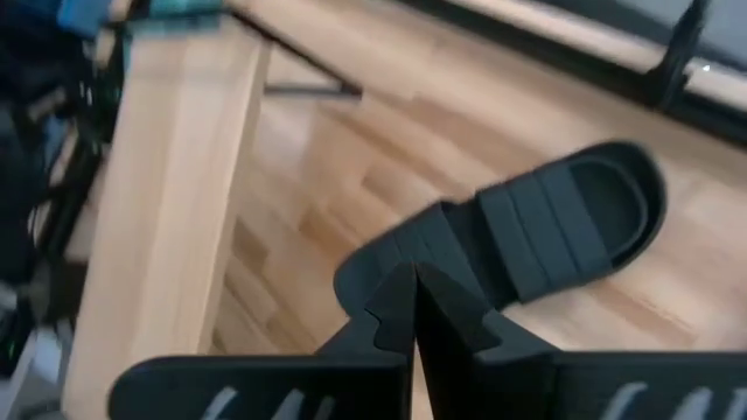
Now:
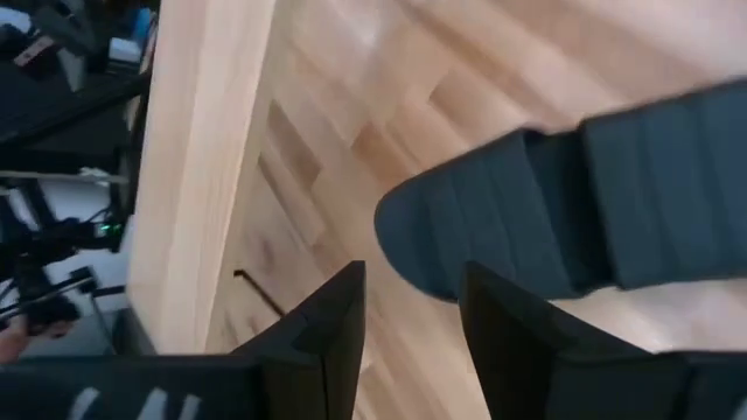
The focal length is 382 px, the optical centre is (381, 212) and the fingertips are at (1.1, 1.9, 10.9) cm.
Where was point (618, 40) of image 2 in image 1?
[487, 135]
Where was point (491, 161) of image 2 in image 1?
[422, 226]
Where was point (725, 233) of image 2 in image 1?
[571, 255]
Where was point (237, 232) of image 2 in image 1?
[213, 308]
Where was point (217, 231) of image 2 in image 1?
[193, 308]
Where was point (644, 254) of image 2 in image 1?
[530, 276]
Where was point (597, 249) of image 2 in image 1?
[501, 278]
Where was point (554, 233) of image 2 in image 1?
[474, 271]
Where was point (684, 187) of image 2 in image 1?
[544, 229]
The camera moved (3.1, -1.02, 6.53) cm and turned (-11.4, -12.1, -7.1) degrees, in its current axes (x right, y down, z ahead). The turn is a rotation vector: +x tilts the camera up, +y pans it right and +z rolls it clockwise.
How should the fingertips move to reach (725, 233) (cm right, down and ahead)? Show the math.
In image 1: (571, 255)
Lens distortion: small
Corrected for the turn = (571, 255) rotated by (11.4, 12.1, 7.1) degrees = (679, 211)
Parallax in x = 679 - 725 = -46 px
Pixels from centre = 679 - 381 = 298 px
Depth = (focal length * move right - pixels from centre * move ahead) / parallax = (382 * 3.1 - 298 * 6.53) / (-46) = (1184.2 - 1945.94) / (-46) = -761.74 / (-46) = 16.6 cm
Right of the camera: about 15.1 cm
Down from the camera: about 1.0 cm
Offset = (right, down, depth) - fingertips = (15.1, 1.0, 16.6) - (1.1, 1.9, 10.9) = (14.0, -0.9, 5.7) cm
Would closing now pinch that exact spot? no
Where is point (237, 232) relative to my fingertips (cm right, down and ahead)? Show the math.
In image 1: (213, 308)
Lens distortion: small
Corrected for the turn = (213, 308) rotated by (11.4, 12.1, 7.1) degrees = (300, 212)
Parallax in x = 300 - 237 = 63 px
Pixels from centre = 300 - 381 = -81 px
Depth = (focal length * move right - pixels from centre * move ahead) / parallax = (382 * 3.1 - (-81) * 6.53) / 63 = (1184.2 - (-528.93)) / 63 = 1713.13 / 63 = 27.2 cm
Right of the camera = (x - centre x) * depth / focal length = (237 - 381) * 27.2 / 382 = -10.3 cm
Down from the camera = (y - centre y) * depth / focal length = (232 - 212) * 27.2 / 382 = 1.4 cm
Offset = (right, down, depth) - fingertips = (-10.3, 1.4, 27.2) - (1.1, 1.9, 10.9) = (-11.4, -0.5, 16.3) cm
Would closing now pinch that exact spot? no
